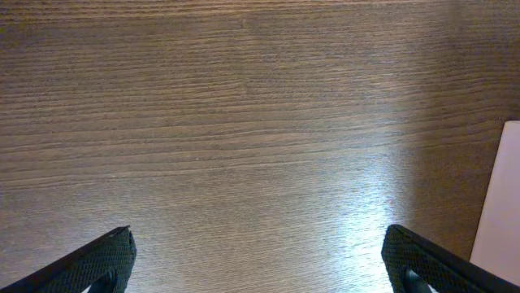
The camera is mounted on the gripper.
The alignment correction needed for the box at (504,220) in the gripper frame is 7.5 inches to the right and 2.7 inches down.
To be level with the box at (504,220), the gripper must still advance 3.4 inches.
